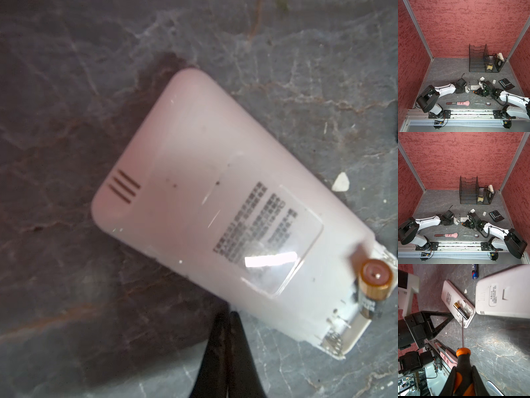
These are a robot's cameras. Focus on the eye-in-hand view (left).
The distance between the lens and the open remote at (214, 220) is 3 inches.
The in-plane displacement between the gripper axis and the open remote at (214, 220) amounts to 0 inches to the left and 2 inches up.
